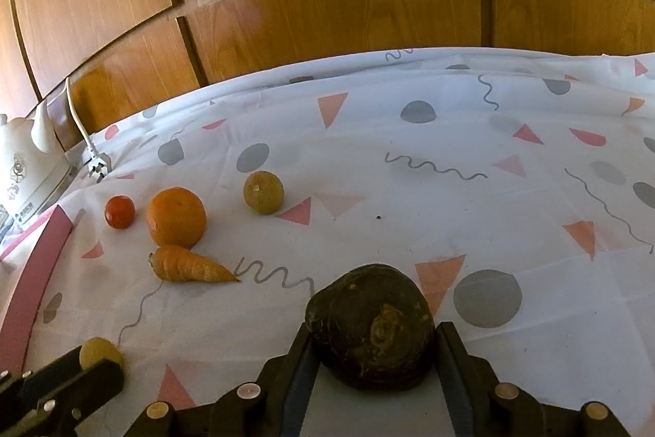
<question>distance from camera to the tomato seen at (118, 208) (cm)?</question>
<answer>18.9 cm</answer>
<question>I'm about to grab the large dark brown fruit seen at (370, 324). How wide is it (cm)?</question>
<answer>4.2 cm</answer>
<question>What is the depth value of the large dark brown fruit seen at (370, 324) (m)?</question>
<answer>0.103 m</answer>
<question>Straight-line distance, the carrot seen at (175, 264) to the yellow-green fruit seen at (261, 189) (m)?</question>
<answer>0.067 m</answer>
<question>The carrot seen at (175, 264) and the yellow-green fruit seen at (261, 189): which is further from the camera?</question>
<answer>the yellow-green fruit</answer>
